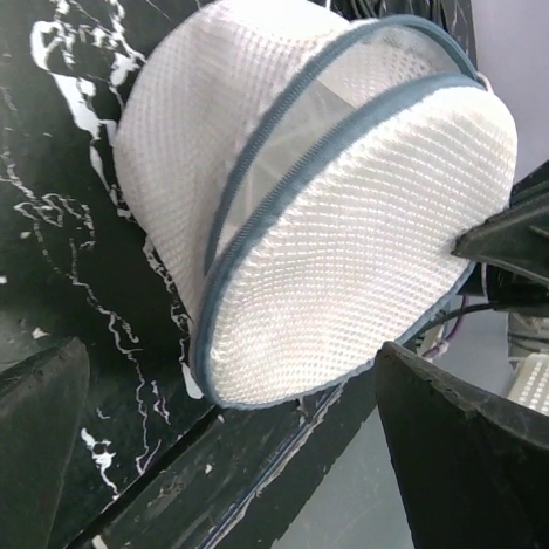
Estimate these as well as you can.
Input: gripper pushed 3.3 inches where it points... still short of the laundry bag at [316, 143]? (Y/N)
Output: N
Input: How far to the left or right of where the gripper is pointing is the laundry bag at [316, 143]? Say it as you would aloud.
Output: One inch right
